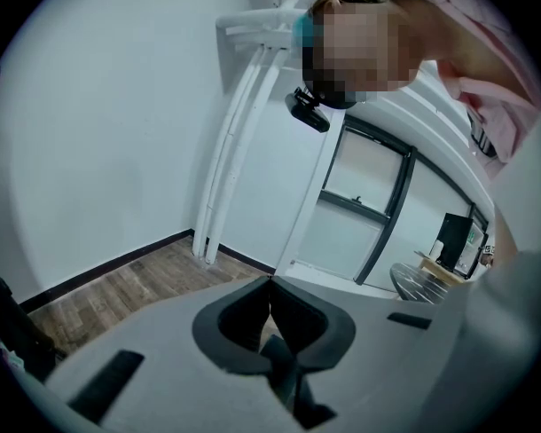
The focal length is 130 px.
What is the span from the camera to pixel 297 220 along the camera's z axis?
1.112 m

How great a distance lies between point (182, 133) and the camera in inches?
32.33

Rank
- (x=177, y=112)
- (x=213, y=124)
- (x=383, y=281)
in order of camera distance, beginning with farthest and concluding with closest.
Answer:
(x=383, y=281) → (x=213, y=124) → (x=177, y=112)

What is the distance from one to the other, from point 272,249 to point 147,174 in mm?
1162

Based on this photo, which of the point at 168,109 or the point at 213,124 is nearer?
the point at 168,109

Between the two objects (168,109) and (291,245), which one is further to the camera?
(291,245)

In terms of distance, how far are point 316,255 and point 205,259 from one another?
45.92 inches

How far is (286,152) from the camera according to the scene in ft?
3.356

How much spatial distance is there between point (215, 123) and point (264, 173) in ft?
2.357

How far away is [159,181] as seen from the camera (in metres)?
0.807

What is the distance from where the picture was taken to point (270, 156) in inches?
41.40

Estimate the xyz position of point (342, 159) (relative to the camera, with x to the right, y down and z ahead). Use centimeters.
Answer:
(75.3, -58.9, 123.8)

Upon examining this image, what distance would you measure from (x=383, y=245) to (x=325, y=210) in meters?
0.786

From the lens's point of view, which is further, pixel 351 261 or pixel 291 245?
pixel 351 261

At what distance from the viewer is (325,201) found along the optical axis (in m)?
1.337

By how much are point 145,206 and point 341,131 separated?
6.105ft

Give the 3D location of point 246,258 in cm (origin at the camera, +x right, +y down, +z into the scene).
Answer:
(-24.0, 41.9, 129.1)

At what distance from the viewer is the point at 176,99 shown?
62.3cm

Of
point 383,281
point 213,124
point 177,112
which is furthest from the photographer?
point 383,281

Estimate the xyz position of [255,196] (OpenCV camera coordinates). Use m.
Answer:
(-0.126, -0.172, 1.145)

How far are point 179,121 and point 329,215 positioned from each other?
1.583 metres

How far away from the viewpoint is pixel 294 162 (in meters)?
1.030

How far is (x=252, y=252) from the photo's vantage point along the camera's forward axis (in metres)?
1.272
